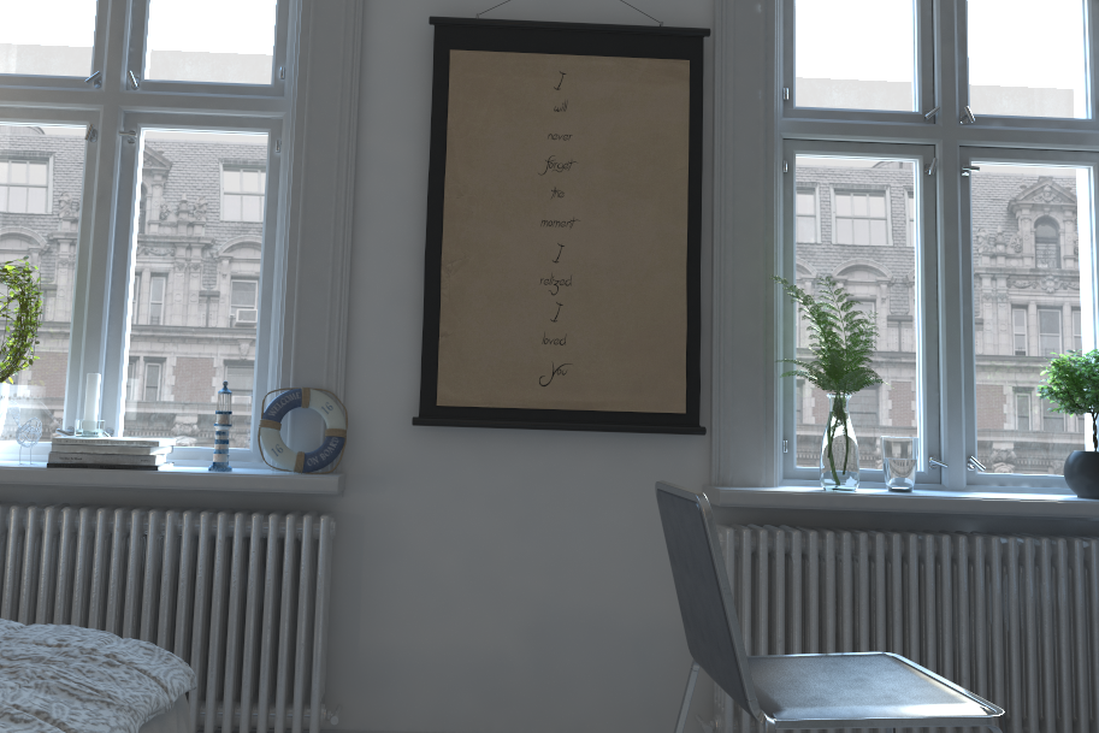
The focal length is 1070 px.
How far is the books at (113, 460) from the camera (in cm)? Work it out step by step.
Edges: (48, 459), (164, 462)
Physical span ~ 30.7 cm
Apparent span = sqrt((164 - 48)**2 + (462 - 459)**2) = 116 px
Distance = focal length * physical span / apparent span = 1070 * 30.7 / 116 = 283.2 cm
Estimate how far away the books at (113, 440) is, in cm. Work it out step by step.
Edges: (51, 439), (176, 442)
Physical span ~ 32.8 cm
Apparent span = sqrt((176 - 51)**2 + (442 - 439)**2) = 125 px
Distance = focal length * physical span / apparent span = 1070 * 32.8 / 125 = 280.8 cm
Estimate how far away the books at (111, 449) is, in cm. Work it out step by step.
Edges: (50, 448), (172, 448)
Physical span ~ 31.9 cm
Apparent span = 172 - 50 = 122 px
Distance = focal length * physical span / apparent span = 1070 * 31.9 / 122 = 279.8 cm
